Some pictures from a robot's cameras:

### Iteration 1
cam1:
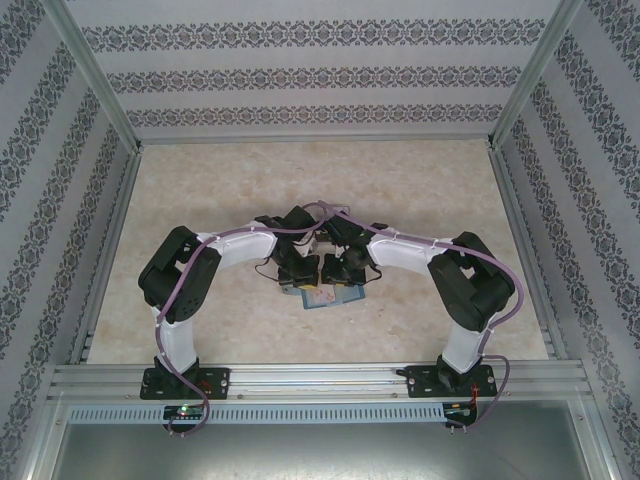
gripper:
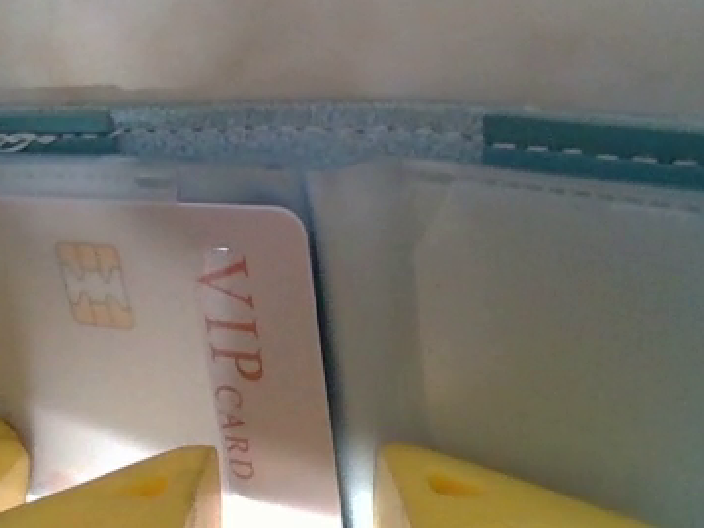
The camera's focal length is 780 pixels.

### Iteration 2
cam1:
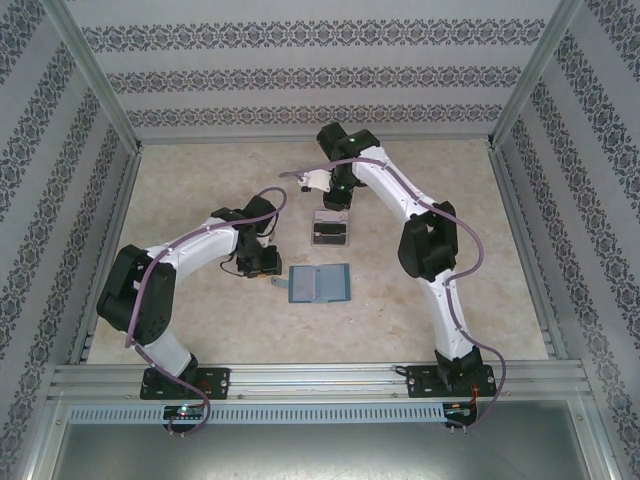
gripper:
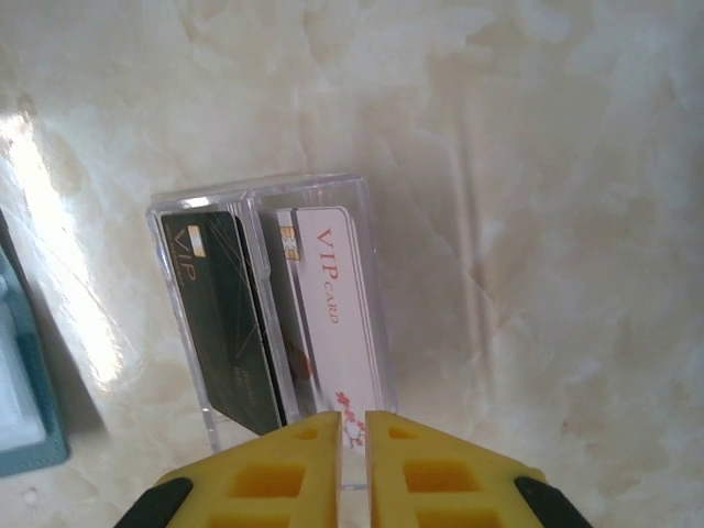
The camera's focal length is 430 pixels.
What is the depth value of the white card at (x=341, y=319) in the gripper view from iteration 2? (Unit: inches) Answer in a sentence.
The estimated depth of the white card at (x=341, y=319) in the gripper view from iteration 2 from the camera is 5.3 inches.
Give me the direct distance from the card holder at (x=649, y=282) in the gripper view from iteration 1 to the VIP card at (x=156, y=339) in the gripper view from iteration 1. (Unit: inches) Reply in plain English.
Straight-line distance, the card holder at (x=649, y=282) in the gripper view from iteration 1 to the VIP card at (x=156, y=339) in the gripper view from iteration 1: 2.1 inches.
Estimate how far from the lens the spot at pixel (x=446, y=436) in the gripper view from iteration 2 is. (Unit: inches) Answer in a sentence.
The photo places the spot at pixel (x=446, y=436) in the gripper view from iteration 2 at a depth of 3.0 inches.
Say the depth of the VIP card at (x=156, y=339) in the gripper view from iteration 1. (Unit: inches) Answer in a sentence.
The camera depth at the VIP card at (x=156, y=339) in the gripper view from iteration 1 is 3.6 inches.
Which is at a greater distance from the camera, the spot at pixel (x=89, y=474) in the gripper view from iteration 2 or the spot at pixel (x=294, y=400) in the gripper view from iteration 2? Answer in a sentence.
When the spot at pixel (x=89, y=474) in the gripper view from iteration 2 and the spot at pixel (x=294, y=400) in the gripper view from iteration 2 are compared by camera distance, the farther is the spot at pixel (x=89, y=474) in the gripper view from iteration 2.
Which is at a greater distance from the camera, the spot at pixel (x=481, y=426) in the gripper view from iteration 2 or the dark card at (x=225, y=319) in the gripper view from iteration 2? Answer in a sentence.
Of the spot at pixel (x=481, y=426) in the gripper view from iteration 2 and the dark card at (x=225, y=319) in the gripper view from iteration 2, the one with the larger depth is the spot at pixel (x=481, y=426) in the gripper view from iteration 2.
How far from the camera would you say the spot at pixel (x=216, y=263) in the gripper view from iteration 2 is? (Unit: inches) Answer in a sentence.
The camera is separated from the spot at pixel (x=216, y=263) in the gripper view from iteration 2 by 5.8 inches.
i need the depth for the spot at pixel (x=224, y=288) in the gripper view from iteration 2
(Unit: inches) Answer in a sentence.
Along the camera's viewing axis, the spot at pixel (x=224, y=288) in the gripper view from iteration 2 is 5.8 inches out.
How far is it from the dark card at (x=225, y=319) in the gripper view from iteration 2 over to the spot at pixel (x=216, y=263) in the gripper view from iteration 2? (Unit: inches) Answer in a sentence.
The 3D distance between the dark card at (x=225, y=319) in the gripper view from iteration 2 and the spot at pixel (x=216, y=263) in the gripper view from iteration 2 comes to 0.8 inches.
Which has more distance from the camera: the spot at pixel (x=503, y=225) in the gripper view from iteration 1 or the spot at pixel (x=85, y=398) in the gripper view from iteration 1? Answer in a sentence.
Checking the spot at pixel (x=85, y=398) in the gripper view from iteration 1 against the spot at pixel (x=503, y=225) in the gripper view from iteration 1, the farther from the camera turns out to be the spot at pixel (x=85, y=398) in the gripper view from iteration 1.
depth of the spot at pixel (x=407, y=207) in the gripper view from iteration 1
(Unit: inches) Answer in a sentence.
Looking through the camera, the spot at pixel (x=407, y=207) in the gripper view from iteration 1 is about 3.1 inches away.
